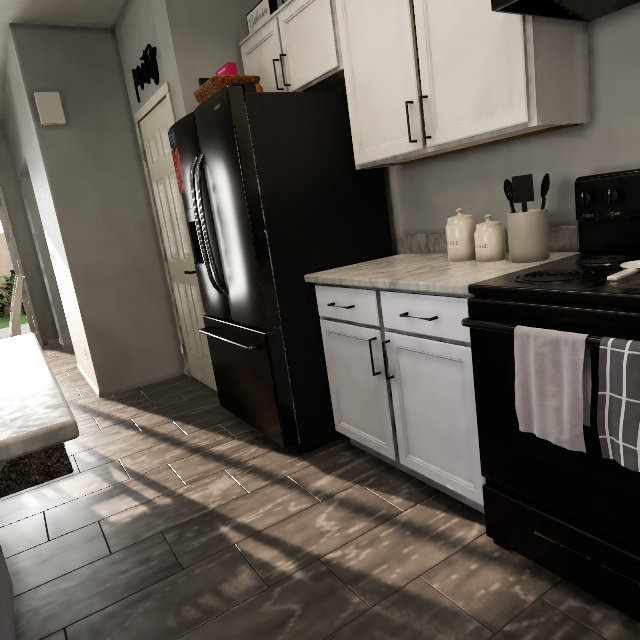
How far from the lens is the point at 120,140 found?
3910 mm

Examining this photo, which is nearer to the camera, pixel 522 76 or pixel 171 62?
pixel 522 76

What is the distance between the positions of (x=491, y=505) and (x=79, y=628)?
1.400 metres

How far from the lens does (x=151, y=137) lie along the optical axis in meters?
3.700

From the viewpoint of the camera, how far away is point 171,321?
4268mm

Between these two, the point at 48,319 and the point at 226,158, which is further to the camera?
the point at 48,319

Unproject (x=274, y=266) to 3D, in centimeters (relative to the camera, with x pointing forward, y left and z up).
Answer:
(239.3, 21.5, 25.3)

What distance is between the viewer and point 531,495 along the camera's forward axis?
4.960 ft

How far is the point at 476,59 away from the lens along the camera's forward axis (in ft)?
5.743

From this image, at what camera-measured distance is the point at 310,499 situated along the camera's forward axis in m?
2.185

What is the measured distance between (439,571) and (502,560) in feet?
0.697

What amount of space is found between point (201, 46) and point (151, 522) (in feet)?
8.665

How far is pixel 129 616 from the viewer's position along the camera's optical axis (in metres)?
1.660

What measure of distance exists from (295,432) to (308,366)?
0.340 metres

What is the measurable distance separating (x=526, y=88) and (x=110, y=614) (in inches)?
86.28

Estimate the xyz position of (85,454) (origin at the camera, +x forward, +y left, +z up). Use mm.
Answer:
(2994, 1388, -796)

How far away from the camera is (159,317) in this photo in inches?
165.77

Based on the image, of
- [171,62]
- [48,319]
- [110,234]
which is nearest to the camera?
[171,62]

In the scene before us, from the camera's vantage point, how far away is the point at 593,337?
3.832 ft

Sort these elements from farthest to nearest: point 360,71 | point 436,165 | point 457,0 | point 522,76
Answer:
1. point 436,165
2. point 360,71
3. point 457,0
4. point 522,76

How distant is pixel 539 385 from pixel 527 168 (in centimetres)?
109.2

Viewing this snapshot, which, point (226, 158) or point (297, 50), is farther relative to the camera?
point (297, 50)

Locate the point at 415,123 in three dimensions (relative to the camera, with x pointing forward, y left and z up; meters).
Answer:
(2.039, -0.385, 0.792)
